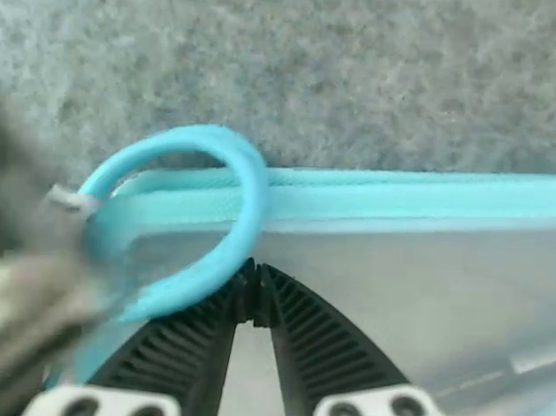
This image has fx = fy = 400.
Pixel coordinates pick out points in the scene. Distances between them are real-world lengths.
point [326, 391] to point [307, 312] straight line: 1 inch
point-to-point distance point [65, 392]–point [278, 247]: 3 inches
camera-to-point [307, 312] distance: 4 inches
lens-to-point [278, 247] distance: 5 inches
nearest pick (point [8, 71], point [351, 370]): point [351, 370]
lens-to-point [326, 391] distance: 3 inches
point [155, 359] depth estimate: 3 inches
